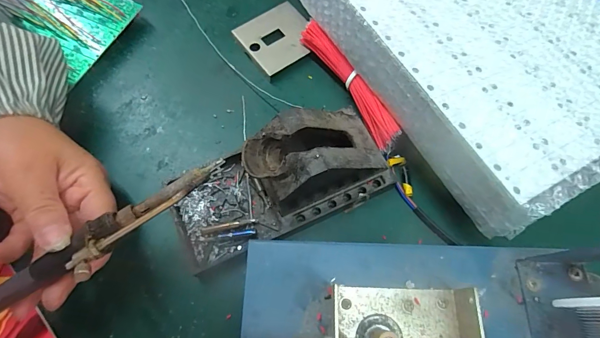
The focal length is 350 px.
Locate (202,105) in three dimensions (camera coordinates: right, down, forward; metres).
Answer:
(-0.084, -0.055, 0.302)

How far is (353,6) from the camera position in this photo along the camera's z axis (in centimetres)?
25.2

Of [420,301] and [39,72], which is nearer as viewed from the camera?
[420,301]

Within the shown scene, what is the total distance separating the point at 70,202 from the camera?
225 mm

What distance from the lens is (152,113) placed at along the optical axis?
0.298 m

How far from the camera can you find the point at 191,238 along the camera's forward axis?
0.823 ft

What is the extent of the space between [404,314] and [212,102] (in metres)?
0.225

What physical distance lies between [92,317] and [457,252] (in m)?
0.235

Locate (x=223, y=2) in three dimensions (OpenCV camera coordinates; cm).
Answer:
(-7.7, -16.7, 34.9)

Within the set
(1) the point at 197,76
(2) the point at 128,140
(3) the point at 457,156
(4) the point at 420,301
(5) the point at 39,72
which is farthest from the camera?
(1) the point at 197,76

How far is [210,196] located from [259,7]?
0.199m

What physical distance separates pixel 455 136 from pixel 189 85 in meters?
0.227

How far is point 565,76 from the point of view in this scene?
24.5cm

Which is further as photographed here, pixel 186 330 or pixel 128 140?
pixel 128 140

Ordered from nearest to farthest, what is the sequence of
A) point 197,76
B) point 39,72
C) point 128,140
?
point 39,72, point 128,140, point 197,76

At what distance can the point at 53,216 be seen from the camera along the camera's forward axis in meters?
0.204

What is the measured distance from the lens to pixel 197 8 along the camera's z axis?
34.5cm

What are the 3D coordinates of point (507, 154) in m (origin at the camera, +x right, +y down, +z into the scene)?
(0.123, -0.009, 0.205)

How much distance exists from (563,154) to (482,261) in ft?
0.303

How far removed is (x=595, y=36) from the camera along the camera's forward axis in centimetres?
27.1

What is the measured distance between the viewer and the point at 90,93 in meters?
0.305

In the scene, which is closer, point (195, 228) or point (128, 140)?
point (195, 228)

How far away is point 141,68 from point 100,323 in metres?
0.215
